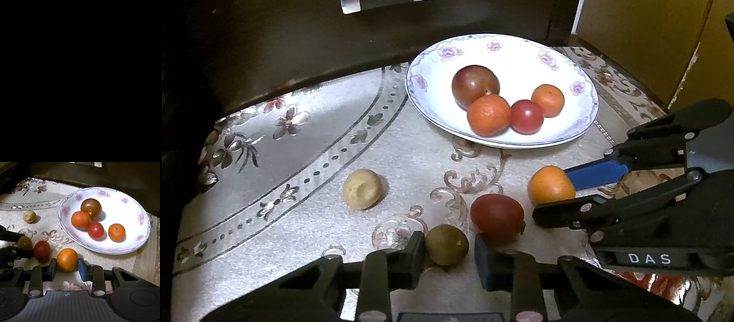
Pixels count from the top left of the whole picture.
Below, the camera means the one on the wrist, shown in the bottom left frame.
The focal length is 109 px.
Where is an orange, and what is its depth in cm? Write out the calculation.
Pixel: (67, 259)
Endpoints: (67, 248), (67, 271)
Size in pixels = 271 - 248 = 23 px
Actual size: about 3.0 cm
Distance = focal length * actual size / size in pixels = 109 * 3.0 / 23 = 14.2 cm
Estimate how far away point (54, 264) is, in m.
0.121
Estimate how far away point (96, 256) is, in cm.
17.1
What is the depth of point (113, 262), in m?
0.161
